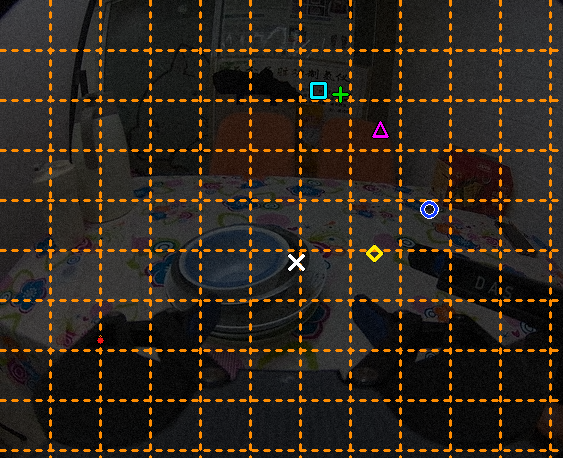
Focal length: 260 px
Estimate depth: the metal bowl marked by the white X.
Estimated at 25.1 cm.

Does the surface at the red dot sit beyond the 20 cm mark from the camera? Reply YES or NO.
NO

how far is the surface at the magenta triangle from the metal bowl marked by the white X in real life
105.1 cm

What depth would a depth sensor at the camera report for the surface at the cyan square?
Estimated at 133.9 cm.

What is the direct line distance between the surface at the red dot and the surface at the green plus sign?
157.9 cm or so.

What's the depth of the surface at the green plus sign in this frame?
135.2 cm from the camera.

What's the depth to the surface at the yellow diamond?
Maybe 39.5 cm.

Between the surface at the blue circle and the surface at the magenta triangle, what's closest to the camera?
The surface at the blue circle is closer to the camera.

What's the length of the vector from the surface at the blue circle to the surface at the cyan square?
About 109.1 cm, straight-line.

